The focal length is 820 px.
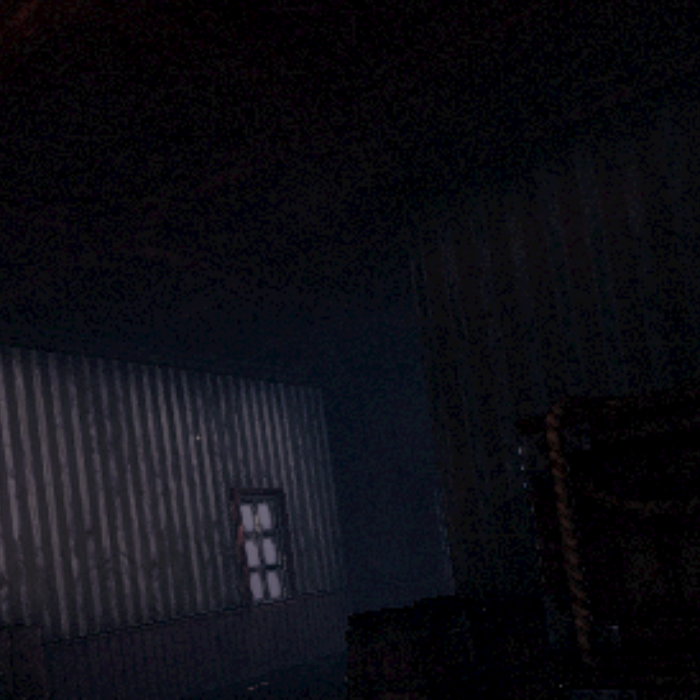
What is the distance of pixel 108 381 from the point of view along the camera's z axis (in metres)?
8.60

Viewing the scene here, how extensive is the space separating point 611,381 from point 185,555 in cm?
527

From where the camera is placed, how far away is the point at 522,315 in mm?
5705

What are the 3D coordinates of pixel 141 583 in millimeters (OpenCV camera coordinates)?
(-2186, 2464, 8197)

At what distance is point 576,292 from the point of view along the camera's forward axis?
556 cm

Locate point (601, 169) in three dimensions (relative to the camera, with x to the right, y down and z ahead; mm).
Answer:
(1394, -979, 5607)

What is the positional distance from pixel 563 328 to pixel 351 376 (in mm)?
6558

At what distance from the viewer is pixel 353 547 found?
11.7 metres

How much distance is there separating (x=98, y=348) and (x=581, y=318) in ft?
16.4

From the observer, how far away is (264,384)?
11.1 meters

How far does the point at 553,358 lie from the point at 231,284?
3.29 m

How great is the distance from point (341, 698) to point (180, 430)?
362 cm

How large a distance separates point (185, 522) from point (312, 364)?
3.29 m

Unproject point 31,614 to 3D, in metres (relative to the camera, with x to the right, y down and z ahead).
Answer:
(-2.92, 2.42, 6.90)

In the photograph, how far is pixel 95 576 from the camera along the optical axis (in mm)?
7688

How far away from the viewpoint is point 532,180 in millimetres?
5807

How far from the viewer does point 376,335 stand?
34.9ft

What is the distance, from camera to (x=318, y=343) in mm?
10488
